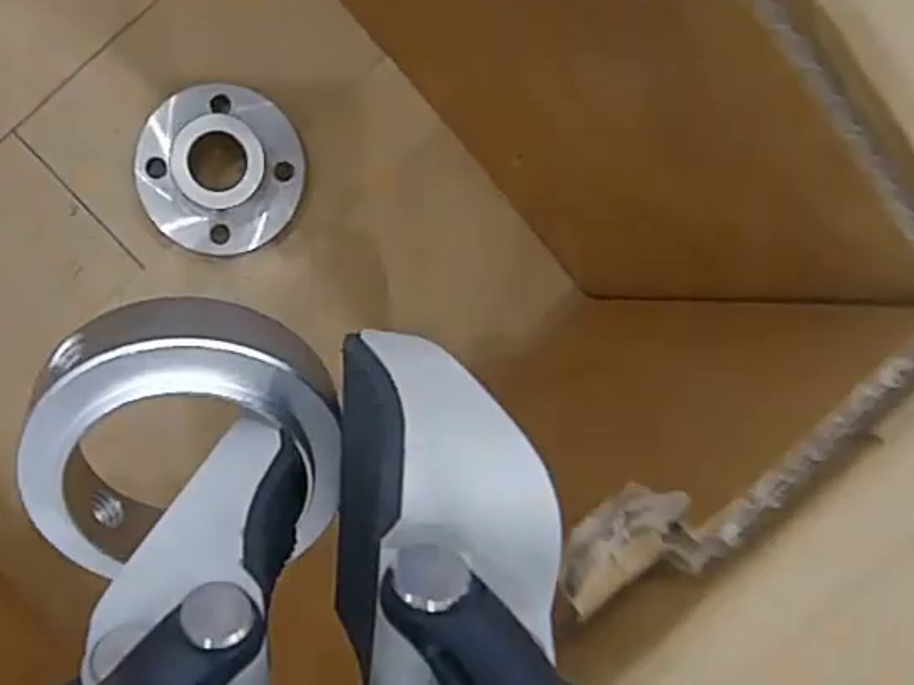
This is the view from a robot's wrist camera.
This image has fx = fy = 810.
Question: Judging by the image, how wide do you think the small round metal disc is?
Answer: 57 mm.

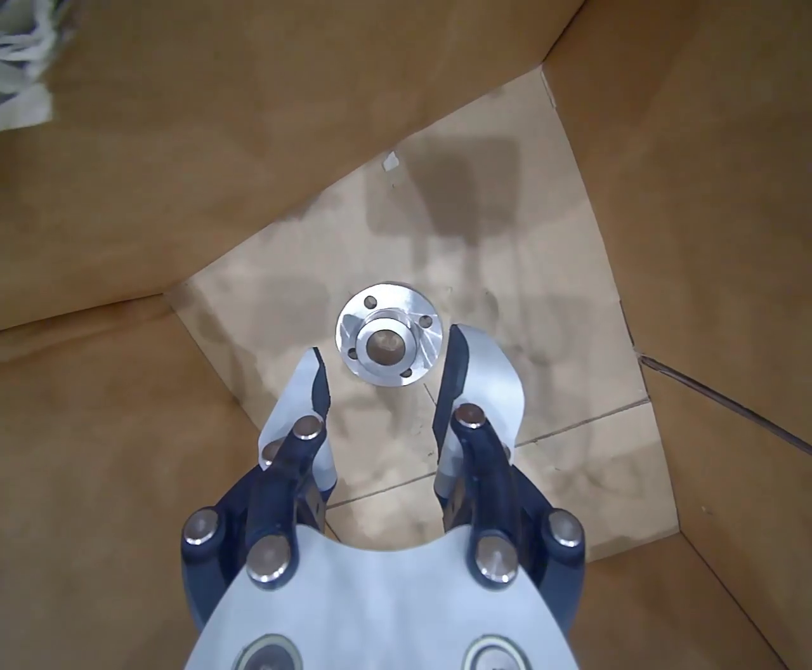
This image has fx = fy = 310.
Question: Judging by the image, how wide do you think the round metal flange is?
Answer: 57 mm.

